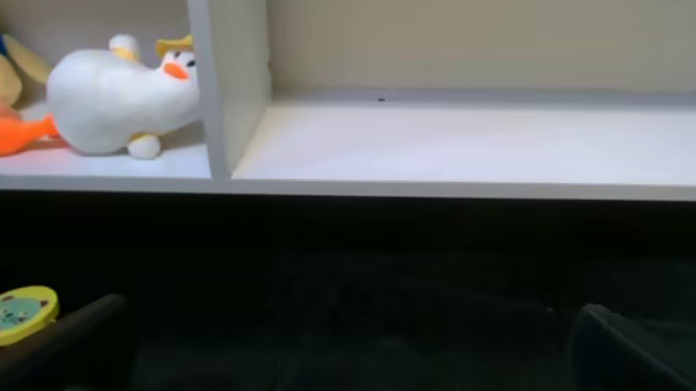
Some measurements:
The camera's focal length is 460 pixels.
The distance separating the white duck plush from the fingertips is 262 millimeters.
